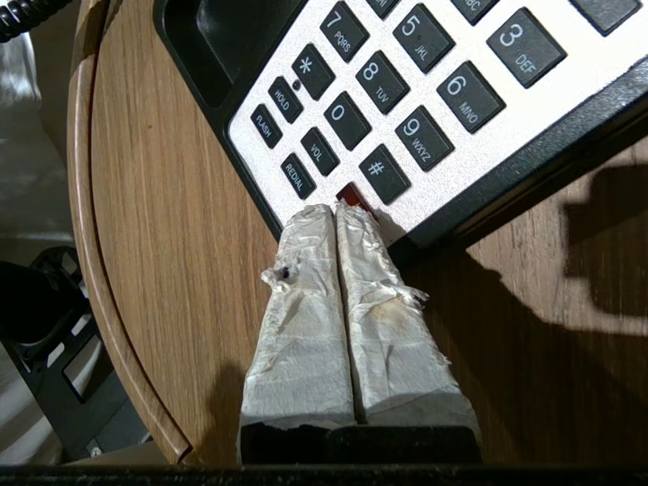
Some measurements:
> distance camera the spot at (x=569, y=455)
Round it. Say it as you would aloud.
fourteen centimetres
> From the camera, how far is the spot at (x=597, y=196)? Round it. Say it as you would aloud.
thirteen centimetres
> which is deeper the spot at (x=268, y=88) or the spot at (x=223, y=397)
the spot at (x=223, y=397)
